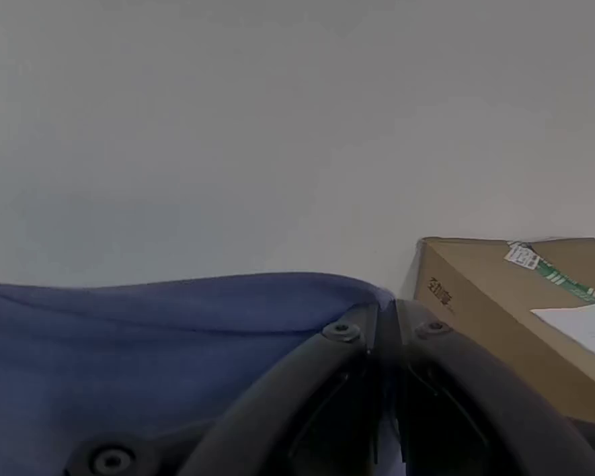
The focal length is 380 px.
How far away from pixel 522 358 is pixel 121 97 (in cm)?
75.3

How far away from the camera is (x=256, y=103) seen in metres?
0.655

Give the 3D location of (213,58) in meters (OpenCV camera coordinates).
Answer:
(-0.160, -0.301, 0.617)

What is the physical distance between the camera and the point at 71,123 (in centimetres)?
62.6

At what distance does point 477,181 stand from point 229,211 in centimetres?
52.8

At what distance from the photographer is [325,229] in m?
0.764

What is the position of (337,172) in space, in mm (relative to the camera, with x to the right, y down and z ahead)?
(76, -125, 723)

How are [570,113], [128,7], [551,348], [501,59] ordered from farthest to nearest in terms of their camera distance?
[570,113] > [501,59] > [128,7] > [551,348]

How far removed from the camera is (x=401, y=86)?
2.202 ft

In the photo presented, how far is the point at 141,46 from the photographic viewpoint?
1.945 feet

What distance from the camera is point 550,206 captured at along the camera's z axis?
82.6 centimetres

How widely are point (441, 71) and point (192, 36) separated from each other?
1.592 ft

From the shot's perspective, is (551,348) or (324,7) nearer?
(551,348)

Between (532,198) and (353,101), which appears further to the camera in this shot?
(532,198)

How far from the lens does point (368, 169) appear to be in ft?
2.386

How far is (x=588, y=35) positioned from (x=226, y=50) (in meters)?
0.879

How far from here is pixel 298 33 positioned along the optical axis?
614 millimetres

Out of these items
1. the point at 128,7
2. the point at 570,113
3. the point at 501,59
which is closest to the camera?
the point at 128,7

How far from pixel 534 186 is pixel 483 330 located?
0.470 m

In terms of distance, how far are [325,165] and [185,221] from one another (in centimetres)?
28.7

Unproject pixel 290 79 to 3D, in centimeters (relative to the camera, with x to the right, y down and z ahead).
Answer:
(-2.1, -27.8, 64.6)

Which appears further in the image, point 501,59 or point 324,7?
point 501,59

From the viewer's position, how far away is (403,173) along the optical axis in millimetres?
739
